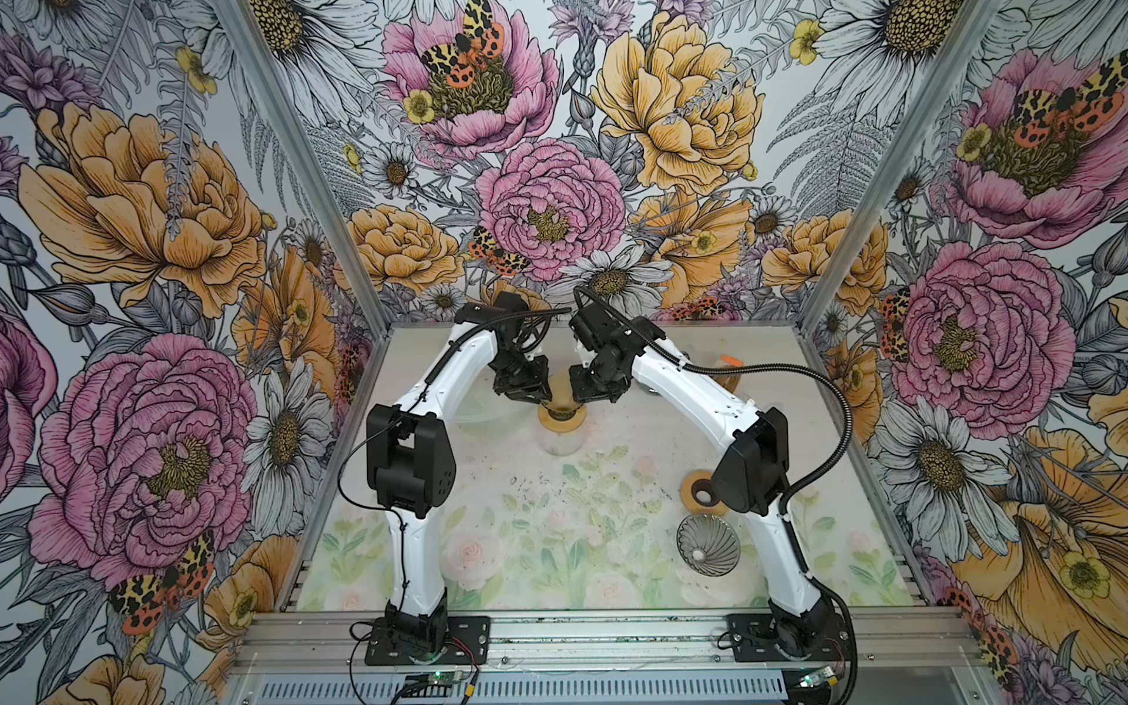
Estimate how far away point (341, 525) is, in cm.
88.1
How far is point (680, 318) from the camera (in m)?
1.30
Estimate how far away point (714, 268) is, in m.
1.15
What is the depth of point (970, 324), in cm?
76.9
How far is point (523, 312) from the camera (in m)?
0.80
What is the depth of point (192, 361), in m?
0.66
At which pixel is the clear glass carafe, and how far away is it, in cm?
(560, 444), 100.5 cm
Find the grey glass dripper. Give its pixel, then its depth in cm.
(708, 542), 82.9 cm
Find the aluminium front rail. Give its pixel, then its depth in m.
(941, 638), 0.765 m
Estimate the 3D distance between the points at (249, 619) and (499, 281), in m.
0.85
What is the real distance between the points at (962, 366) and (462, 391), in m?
0.85
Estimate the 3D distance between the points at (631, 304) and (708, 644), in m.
0.81
